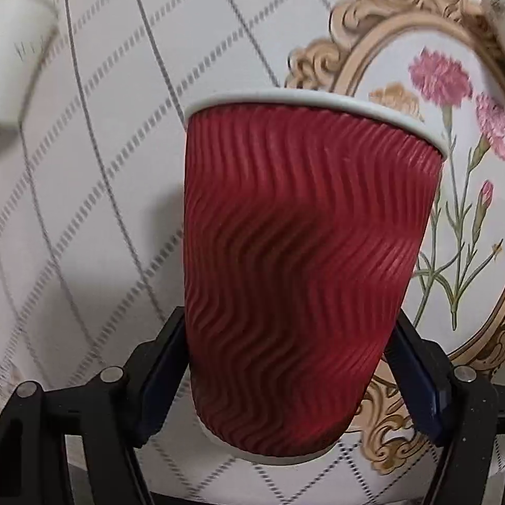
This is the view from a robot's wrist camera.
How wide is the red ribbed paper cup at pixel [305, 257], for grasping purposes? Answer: Approximately 61 mm
